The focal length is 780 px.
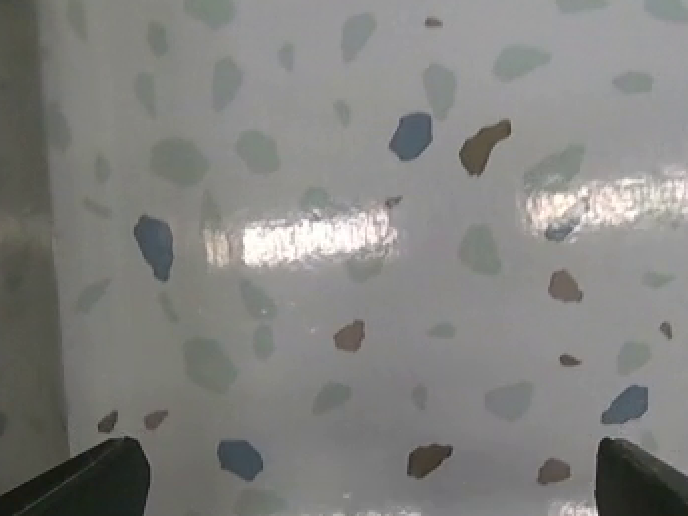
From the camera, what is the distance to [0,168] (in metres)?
0.27

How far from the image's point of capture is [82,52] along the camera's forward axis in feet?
0.87

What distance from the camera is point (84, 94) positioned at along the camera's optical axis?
265mm

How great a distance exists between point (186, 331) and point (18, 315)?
59 millimetres

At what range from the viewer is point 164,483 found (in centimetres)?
25.1

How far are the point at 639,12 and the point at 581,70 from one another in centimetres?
2.3

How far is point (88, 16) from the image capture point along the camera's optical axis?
267 mm

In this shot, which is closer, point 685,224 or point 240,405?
point 685,224

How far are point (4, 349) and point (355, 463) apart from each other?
124 millimetres

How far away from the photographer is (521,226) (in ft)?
0.76

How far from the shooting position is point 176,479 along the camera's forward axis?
0.819 feet

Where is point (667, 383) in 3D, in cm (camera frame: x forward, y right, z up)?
(21.8, 9.5, -3.7)

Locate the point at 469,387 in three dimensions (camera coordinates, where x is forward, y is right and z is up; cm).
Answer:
(23.1, 3.8, -3.9)

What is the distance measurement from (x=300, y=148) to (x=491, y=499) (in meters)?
0.12

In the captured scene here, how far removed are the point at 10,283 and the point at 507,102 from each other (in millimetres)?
172

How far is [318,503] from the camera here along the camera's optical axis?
239mm

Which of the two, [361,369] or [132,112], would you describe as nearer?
[361,369]

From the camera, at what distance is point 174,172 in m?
0.26

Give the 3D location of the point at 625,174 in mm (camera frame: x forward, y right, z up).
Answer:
(226, 83, 25)

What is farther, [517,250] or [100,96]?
[100,96]

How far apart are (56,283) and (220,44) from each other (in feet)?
0.31
